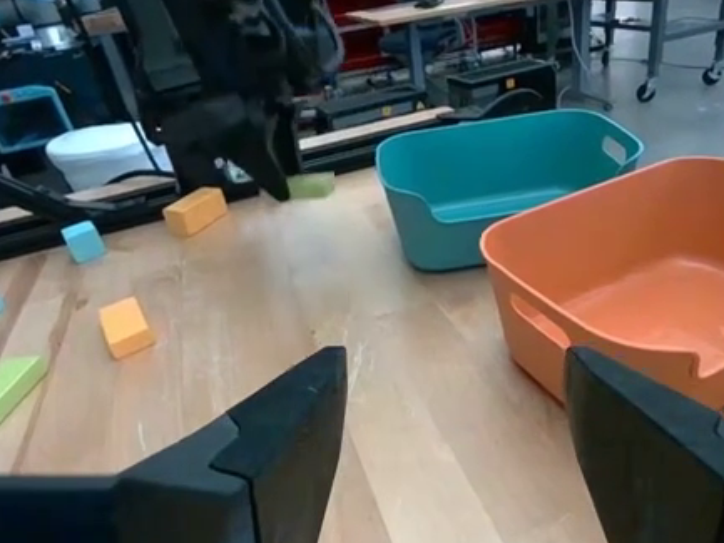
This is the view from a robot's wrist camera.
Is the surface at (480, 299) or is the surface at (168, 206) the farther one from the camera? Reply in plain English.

Of the surface at (480, 299) and the surface at (168, 206), the one sitting further away is the surface at (168, 206).

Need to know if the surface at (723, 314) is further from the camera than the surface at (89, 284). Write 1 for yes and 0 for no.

0

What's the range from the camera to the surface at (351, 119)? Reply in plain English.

The distance between the lens and the surface at (351, 119) is 93.1 inches.

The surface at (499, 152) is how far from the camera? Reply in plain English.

Seen from the camera, the surface at (499, 152) lies at a depth of 20.9 inches.

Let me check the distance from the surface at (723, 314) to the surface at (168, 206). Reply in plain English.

The distance separating the surface at (723, 314) and the surface at (168, 206) is roughly 21.9 inches.

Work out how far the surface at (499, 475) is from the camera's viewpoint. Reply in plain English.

In this image, the depth of the surface at (499, 475) is roughly 10.5 inches.

